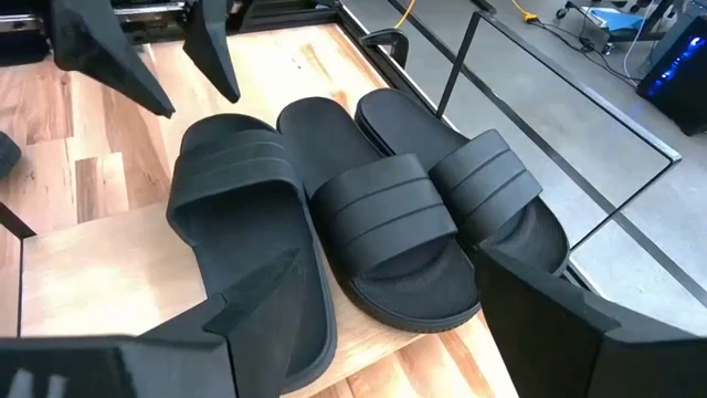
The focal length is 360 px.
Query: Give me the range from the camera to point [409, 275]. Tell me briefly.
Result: The camera sees point [409, 275] at a depth of 11.0 inches.
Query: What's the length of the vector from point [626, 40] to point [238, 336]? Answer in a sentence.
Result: The real-world distance between point [626, 40] and point [238, 336] is approximately 151.7 inches.
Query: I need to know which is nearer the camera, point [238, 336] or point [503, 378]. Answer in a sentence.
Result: Between point [238, 336] and point [503, 378], the lens is nearest to point [238, 336].
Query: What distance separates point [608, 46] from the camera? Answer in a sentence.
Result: The distance between the camera and point [608, 46] comes out to 113.9 inches.
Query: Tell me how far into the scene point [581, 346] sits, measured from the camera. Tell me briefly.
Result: The picture puts point [581, 346] at a depth of 2.4 inches.
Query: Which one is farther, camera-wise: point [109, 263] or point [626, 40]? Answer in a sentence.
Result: Between point [109, 263] and point [626, 40], the object deeper in the scene is point [626, 40].
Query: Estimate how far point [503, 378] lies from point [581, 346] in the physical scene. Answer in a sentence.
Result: A string stretched from point [581, 346] to point [503, 378] would measure 11.4 inches.
